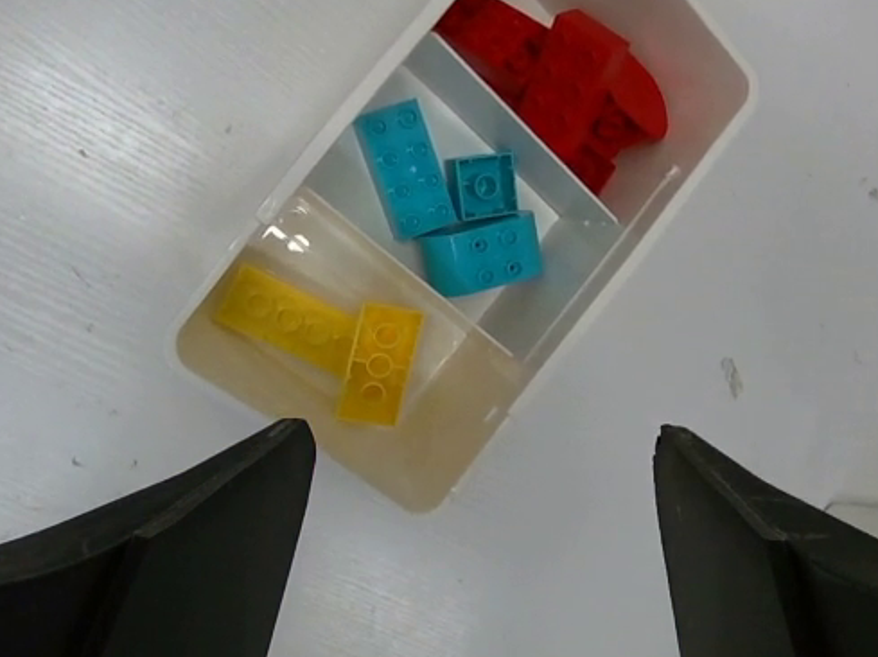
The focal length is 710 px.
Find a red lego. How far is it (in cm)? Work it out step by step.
Position in the image: (584, 52)
Endpoints: (542, 136), (599, 22)
Size in the image = √((599 − 542)² + (136 − 22)²) = 127 px
Real size ≈ 5.6 cm
Distance from the camera = focal length × real size ÷ size in the image = 710 × 5.6 ÷ 127 = 31.3 cm
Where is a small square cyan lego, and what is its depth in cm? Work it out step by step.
Position in the image: (485, 191)
Endpoints: (479, 157), (488, 215)
Size in the image = √((488 − 479)² + (215 − 157)²) = 59 px
Real size ≈ 3.0 cm
Distance from the camera = focal length × real size ÷ size in the image = 710 × 3.0 ÷ 59 = 36.1 cm
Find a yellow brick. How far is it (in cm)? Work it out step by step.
Position in the image: (261, 307)
Endpoints: (228, 292), (351, 345)
Size in the image = √((351 − 228)² + (345 − 292)²) = 134 px
Real size ≈ 6.6 cm
Distance from the camera = focal length × real size ÷ size in the image = 710 × 6.6 ÷ 134 = 35.0 cm
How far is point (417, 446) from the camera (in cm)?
36.9
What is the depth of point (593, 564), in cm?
47.8
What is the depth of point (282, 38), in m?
0.340
